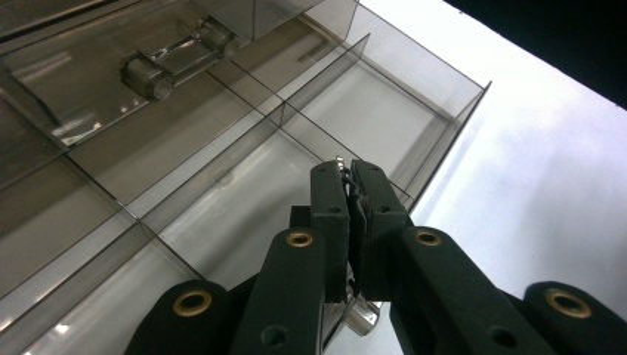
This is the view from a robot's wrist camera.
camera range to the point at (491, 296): 5.0 cm.
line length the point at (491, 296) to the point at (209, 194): 10.5 cm.
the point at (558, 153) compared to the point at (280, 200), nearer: The point at (280, 200).
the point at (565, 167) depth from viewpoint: 17.9 cm.
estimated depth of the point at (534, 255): 14.6 cm.
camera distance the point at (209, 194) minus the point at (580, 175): -5.1 cm.
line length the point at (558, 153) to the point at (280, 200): 16.5 cm.
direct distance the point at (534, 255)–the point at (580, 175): 6.9 cm.
